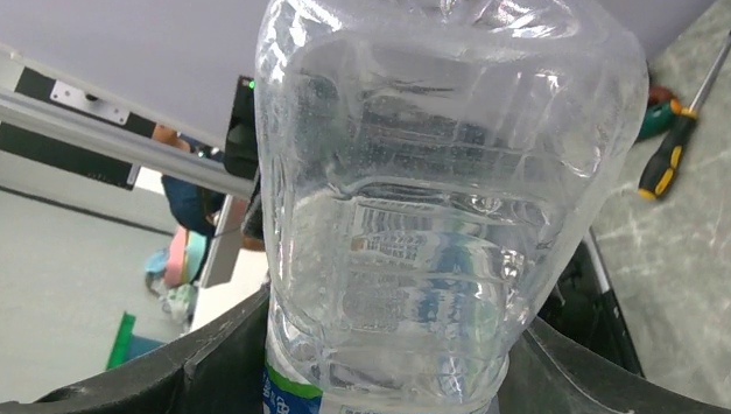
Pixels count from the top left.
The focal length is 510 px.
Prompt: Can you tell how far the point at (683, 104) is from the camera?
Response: 551 mm

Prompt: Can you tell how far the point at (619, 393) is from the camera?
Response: 68 mm

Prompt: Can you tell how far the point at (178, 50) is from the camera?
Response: 680 mm

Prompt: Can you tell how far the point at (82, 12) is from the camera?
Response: 660 mm

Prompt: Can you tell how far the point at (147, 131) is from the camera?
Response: 808 mm

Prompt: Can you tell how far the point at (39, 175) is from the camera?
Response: 3384 mm

